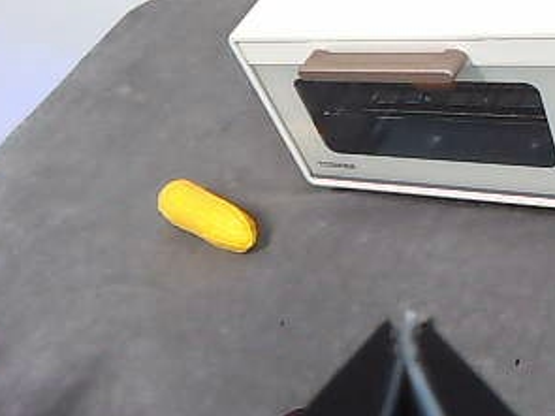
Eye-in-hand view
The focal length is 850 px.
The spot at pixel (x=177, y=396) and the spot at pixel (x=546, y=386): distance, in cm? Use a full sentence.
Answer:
As the crow flies, the spot at pixel (x=177, y=396) to the spot at pixel (x=546, y=386) is 30.7 cm.
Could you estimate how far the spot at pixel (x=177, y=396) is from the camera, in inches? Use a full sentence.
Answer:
Measured from the camera, the spot at pixel (x=177, y=396) is 28.8 in away.
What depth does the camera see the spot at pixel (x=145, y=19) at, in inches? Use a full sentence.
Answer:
In this image, the depth of the spot at pixel (x=145, y=19) is roughly 50.0 in.
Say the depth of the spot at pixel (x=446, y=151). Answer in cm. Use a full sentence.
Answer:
The range from the camera to the spot at pixel (x=446, y=151) is 69.2 cm.
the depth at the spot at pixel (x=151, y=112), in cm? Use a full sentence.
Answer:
In this image, the depth of the spot at pixel (x=151, y=112) is roughly 107.2 cm.
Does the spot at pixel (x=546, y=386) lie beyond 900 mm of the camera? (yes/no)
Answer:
No
